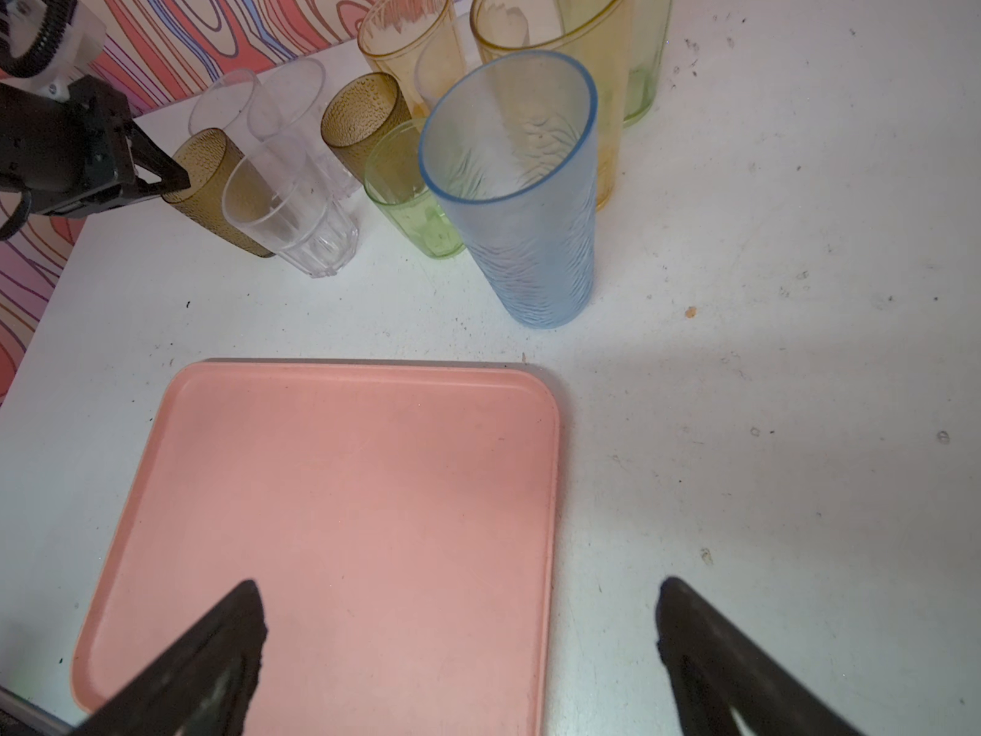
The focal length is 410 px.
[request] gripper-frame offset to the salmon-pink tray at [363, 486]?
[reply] left 6 centimetres, down 12 centimetres, forward 17 centimetres
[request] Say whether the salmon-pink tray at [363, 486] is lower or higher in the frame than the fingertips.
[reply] higher
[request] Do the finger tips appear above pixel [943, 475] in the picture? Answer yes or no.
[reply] no
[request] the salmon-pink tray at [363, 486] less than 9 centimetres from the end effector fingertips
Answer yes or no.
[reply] no
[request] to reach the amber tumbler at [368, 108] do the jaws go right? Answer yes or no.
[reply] no
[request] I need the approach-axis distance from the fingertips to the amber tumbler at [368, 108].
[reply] 37 centimetres
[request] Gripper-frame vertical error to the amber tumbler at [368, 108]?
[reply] up 11 centimetres
